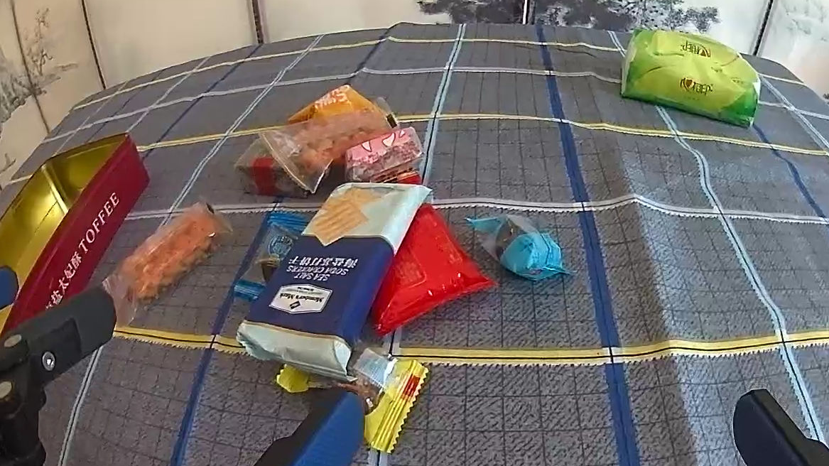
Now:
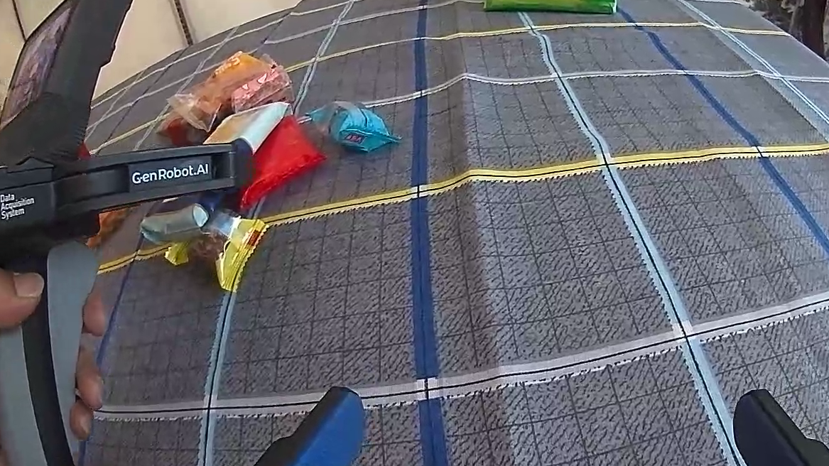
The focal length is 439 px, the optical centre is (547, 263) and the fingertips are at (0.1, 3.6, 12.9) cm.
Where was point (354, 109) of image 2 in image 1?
[533, 232]
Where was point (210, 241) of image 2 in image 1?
[357, 389]
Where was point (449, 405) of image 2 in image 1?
out of view
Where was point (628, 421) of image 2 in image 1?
out of view
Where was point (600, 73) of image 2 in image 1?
[757, 214]
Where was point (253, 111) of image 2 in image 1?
[385, 191]
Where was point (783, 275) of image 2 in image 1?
out of view
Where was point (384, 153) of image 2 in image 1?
[557, 288]
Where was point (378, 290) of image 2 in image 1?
out of view
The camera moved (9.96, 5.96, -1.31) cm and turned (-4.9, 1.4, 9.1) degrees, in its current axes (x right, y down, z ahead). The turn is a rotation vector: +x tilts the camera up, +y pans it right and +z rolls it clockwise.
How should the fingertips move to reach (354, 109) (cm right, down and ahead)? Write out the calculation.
In image 1: (533, 232)
Lens distortion: too large to triangulate
Depth ≈ 23.1 cm
Right of the camera ≈ -11.5 cm
Down from the camera ≈ -9.1 cm
Offset = (right, down, depth) - fingertips = (-11.5, -9.1, 23.1) - (0.1, 3.6, 12.9) = (-11.6, -12.7, 10.2) cm
Is that point where the fingertips would close? no
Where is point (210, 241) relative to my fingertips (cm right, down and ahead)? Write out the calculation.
In image 1: (357, 389)
Lens distortion: too large to triangulate
Depth ≈ 17.5 cm
Right of the camera ≈ -17.2 cm
Down from the camera ≈ -1.1 cm
Offset = (right, down, depth) - fingertips = (-17.2, -1.1, 17.5) - (0.1, 3.6, 12.9) = (-17.3, -4.7, 4.6) cm
Is that point where the fingertips would close? no
